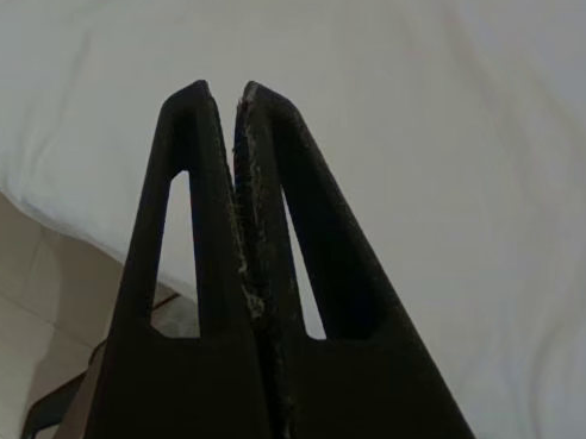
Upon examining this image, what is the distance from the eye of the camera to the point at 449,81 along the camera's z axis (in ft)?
1.201

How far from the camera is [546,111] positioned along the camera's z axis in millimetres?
349

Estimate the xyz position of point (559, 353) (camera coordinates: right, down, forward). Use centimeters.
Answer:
(10.8, 5.4, 34.7)

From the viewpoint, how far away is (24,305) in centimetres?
125.2

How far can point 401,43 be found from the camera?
37.6cm

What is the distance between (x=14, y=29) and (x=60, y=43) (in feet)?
0.133

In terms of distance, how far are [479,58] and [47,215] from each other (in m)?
0.293

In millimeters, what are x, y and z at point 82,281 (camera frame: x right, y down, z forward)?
(-336, 99, 1207)

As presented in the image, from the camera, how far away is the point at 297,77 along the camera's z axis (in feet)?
1.302

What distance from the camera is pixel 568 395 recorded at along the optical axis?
0.349m

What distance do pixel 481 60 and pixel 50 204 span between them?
0.279 m

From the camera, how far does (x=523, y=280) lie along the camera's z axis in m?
0.352

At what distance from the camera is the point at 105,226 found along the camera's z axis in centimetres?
46.5

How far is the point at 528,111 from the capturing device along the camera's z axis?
35.3 centimetres

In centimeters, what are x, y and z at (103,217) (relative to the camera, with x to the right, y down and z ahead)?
(-11.7, -0.1, 46.2)
